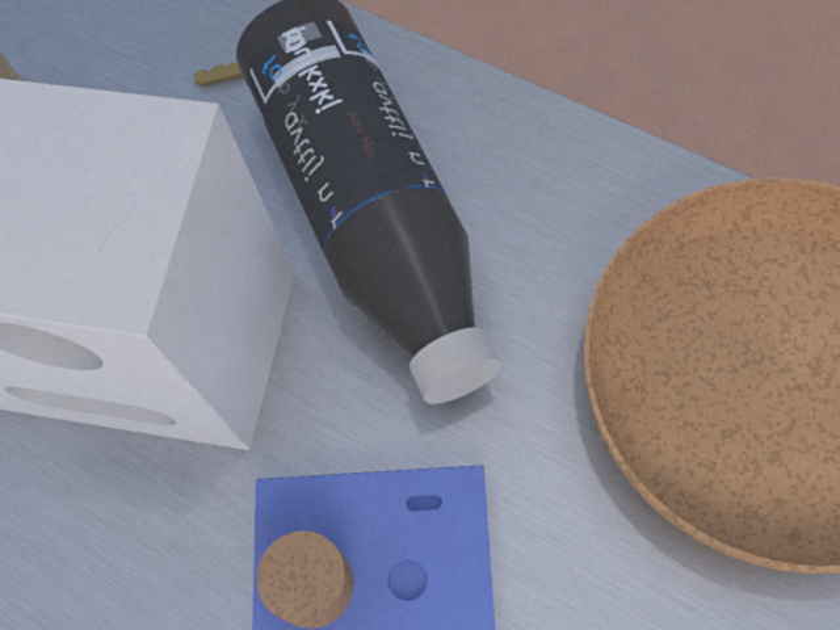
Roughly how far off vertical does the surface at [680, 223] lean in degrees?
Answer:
20
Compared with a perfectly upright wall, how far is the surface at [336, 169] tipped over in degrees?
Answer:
68
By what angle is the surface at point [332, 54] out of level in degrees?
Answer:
18
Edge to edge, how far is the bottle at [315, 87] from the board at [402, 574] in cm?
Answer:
2.3
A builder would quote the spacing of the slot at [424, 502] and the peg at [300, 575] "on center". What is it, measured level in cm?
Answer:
4.7
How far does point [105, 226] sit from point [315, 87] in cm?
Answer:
12.1
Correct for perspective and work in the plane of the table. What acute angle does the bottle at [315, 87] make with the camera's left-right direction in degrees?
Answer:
66
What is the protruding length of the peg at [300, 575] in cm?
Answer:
2.2
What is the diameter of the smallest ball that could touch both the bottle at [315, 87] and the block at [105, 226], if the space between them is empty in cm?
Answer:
1.3
